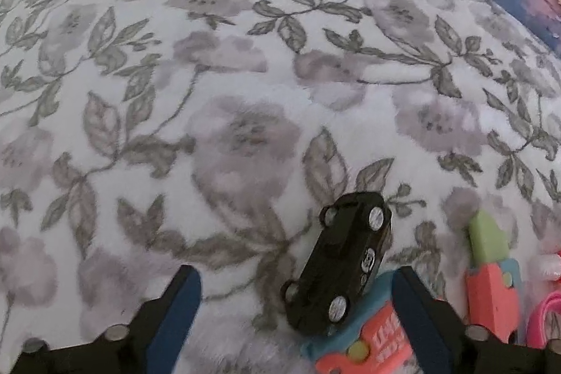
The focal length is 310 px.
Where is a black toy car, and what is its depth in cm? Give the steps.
Position in the image: (347, 255)
Opposite edges: (301, 333), (373, 192)
Size in pixels = √((373 - 301)² + (333 - 192)²) = 158 px
Actual size ≈ 7.3 cm
Depth = focal length × actual size / size in pixels = 310 × 7.3 / 158 = 14.3 cm
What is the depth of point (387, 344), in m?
0.130
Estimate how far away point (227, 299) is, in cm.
14.9
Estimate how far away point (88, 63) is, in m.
0.189
